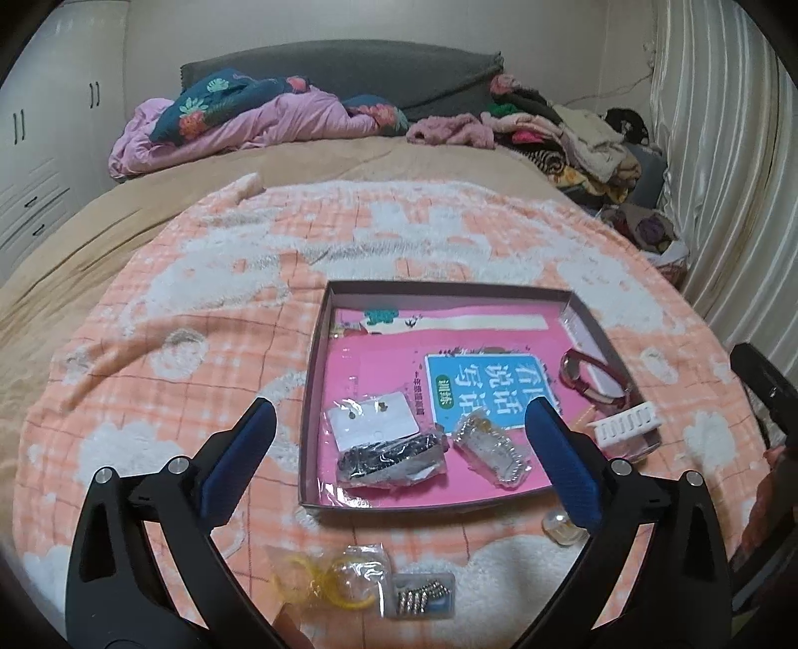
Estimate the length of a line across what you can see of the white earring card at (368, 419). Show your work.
True span ≈ 6.5 cm
Edge pixels: (329, 429), (410, 410)
Span in pixels = √((410 - 329)² + (429 - 410)²) = 83 px
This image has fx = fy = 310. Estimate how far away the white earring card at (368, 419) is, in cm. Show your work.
Distance from the camera = focal length · true span / span in pixels = 310 · 6.5 / 83 = 24.3 cm
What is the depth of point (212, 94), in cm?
88.7
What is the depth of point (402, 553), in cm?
16.1
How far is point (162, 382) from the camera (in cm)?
23.6
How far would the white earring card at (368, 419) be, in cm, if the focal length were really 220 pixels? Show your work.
Distance from the camera = focal length · true span / span in pixels = 220 · 6.5 / 83 = 17.2 cm
